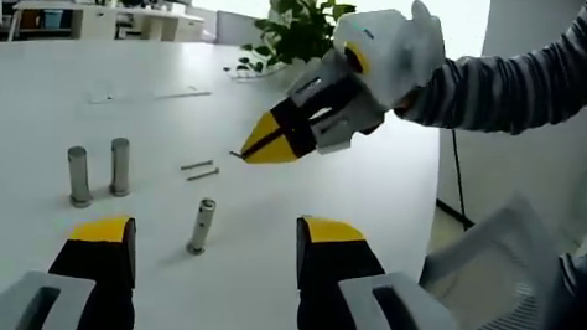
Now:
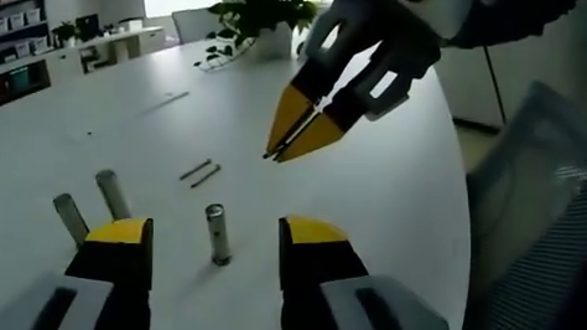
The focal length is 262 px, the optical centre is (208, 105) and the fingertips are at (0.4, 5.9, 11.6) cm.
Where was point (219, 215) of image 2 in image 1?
[211, 210]
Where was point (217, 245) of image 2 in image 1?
[197, 234]
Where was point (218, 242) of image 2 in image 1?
[199, 233]
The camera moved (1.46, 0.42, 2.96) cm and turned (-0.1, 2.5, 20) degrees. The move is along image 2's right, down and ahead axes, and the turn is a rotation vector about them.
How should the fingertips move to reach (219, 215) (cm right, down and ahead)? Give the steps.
Same point in image 1: (211, 210)
Lens distortion: too large to triangulate
Estimated depth ≈ 17.5 cm
Right of the camera ≈ 0.8 cm
Down from the camera ≈ 7.8 cm
Offset = (right, down, depth) − fingertips = (0.8, 7.8, 17.5) − (0.4, 5.9, 11.6) = (0.4, 1.9, 5.9) cm
Between the fingers? no
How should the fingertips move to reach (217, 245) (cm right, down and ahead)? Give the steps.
Same point in image 1: (197, 234)
Lens distortion: too large to triangulate
Estimated depth ≈ 18.5 cm
Right of the camera ≈ 0.7 cm
Down from the camera ≈ 11.0 cm
Offset = (right, down, depth) − fingertips = (0.7, 11.0, 18.5) − (0.4, 5.9, 11.6) = (0.3, 5.1, 6.9) cm
Between the fingers? no
